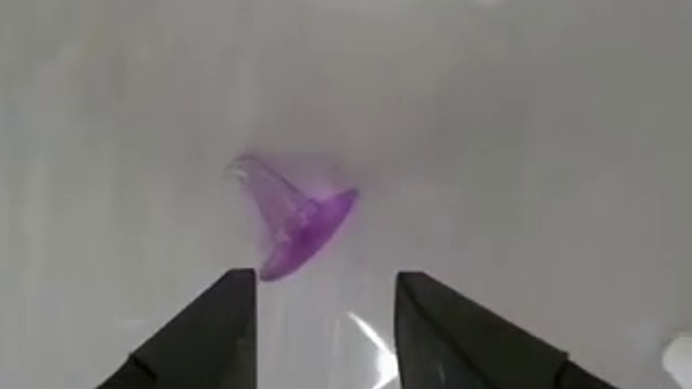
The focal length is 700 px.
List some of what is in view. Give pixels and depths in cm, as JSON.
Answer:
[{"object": "purple trinket", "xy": [297, 217], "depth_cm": 13.6}]

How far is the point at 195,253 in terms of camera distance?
135 mm

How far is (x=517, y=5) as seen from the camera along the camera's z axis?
129 mm

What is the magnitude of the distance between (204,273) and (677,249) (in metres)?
0.098

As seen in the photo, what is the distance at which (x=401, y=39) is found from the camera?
128 mm

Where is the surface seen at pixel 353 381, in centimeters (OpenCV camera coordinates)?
(0.1, 4.0, 15.2)

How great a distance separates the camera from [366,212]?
0.454 ft

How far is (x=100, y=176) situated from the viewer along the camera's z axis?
0.126 meters

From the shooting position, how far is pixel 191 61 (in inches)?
4.81

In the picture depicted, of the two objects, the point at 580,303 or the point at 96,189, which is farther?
the point at 580,303

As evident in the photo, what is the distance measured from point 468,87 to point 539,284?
0.151 ft

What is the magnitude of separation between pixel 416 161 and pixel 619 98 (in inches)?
1.60

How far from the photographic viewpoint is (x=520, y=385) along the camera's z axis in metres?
0.072

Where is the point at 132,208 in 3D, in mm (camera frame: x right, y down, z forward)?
(-41, 3, 129)

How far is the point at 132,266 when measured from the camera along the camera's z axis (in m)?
0.134

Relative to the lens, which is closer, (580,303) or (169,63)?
(169,63)

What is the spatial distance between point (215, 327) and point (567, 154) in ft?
0.285

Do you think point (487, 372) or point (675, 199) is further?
point (675, 199)
